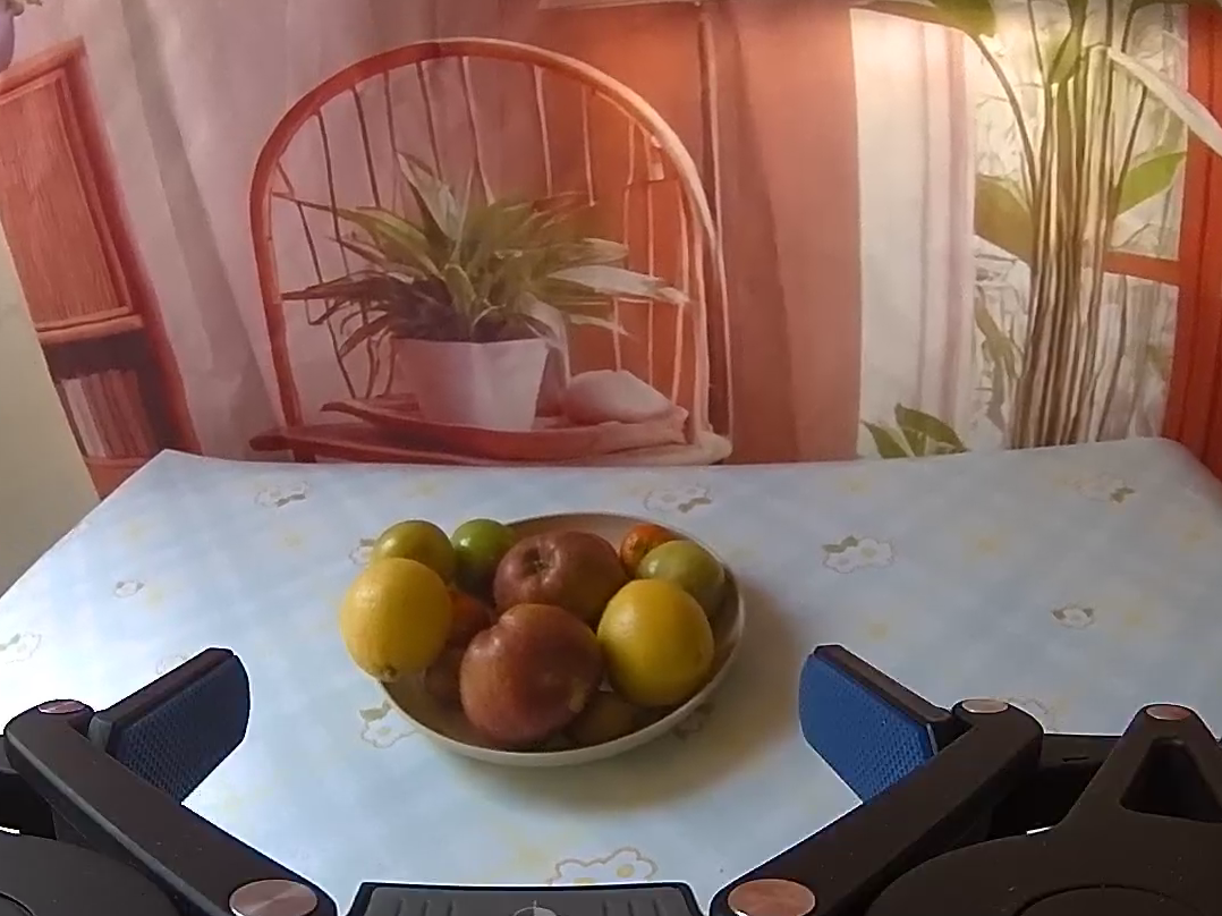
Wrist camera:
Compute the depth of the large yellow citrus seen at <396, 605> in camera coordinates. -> Seen from the camera, the large yellow citrus seen at <396, 605> lies at a depth of 40.1 cm.
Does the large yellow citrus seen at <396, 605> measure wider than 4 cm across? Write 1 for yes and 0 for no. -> 1
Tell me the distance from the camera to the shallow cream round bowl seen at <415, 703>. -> The shallow cream round bowl seen at <415, 703> has a depth from the camera of 40.6 cm.
